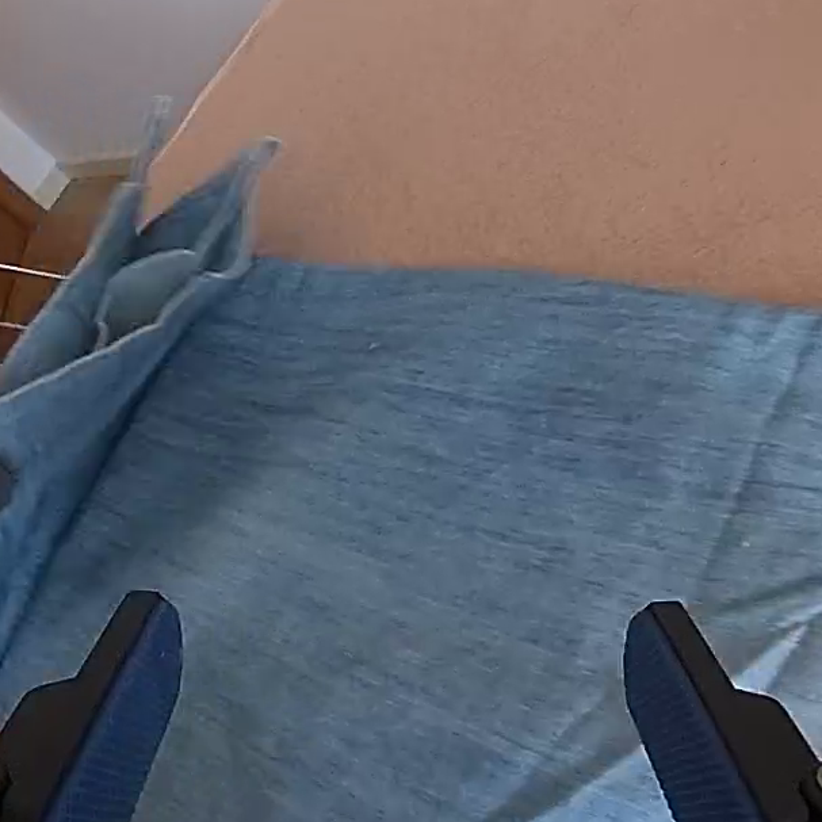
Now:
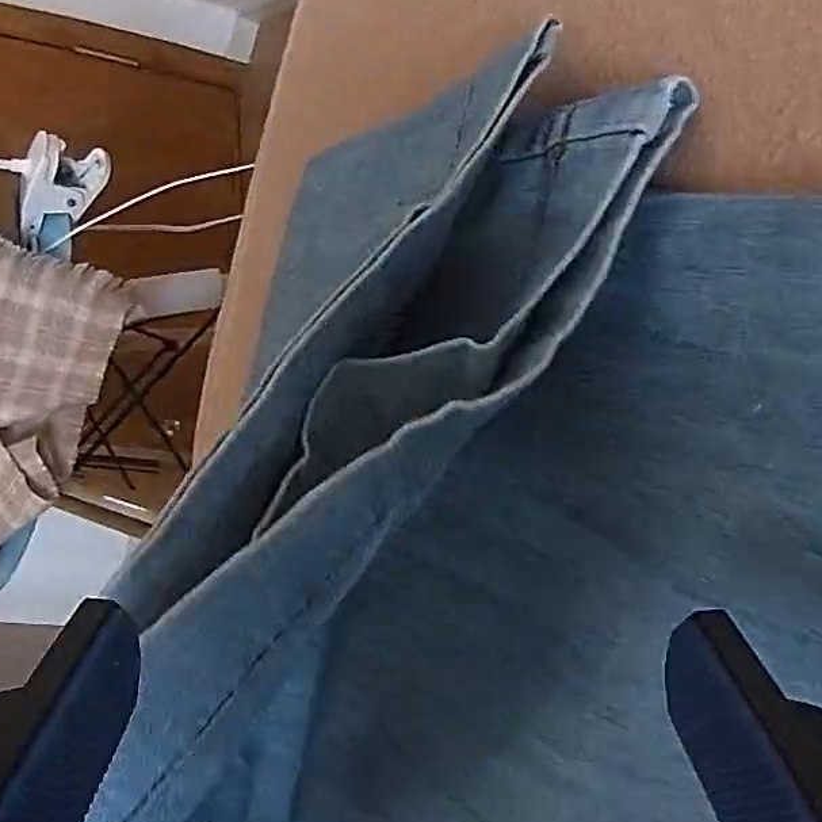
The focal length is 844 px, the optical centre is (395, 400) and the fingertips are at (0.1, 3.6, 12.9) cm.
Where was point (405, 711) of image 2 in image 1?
[131, 528]
